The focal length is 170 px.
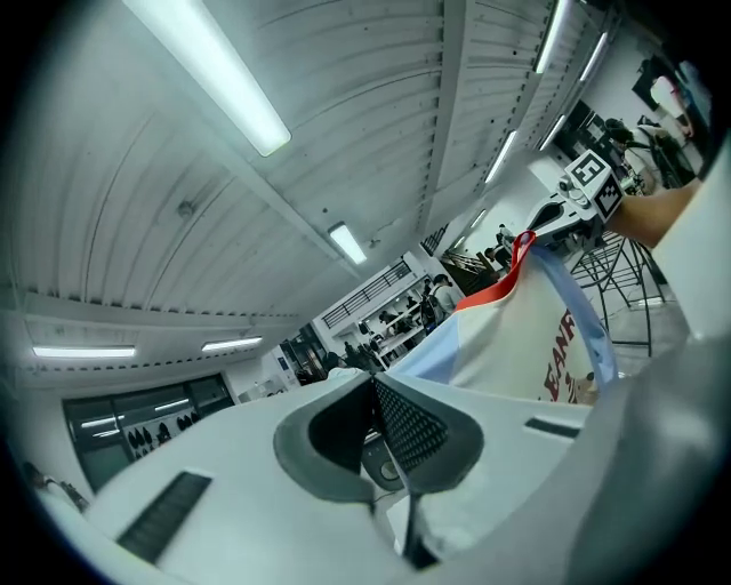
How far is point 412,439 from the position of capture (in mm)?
67

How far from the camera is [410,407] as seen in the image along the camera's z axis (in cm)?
7.1

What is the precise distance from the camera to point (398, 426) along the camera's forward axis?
7.8cm

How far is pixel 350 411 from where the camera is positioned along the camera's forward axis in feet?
0.265

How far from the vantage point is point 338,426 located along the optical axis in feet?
0.236

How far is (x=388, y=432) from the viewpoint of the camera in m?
0.085

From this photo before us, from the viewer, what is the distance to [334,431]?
6.9cm

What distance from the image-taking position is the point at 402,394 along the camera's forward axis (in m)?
0.077
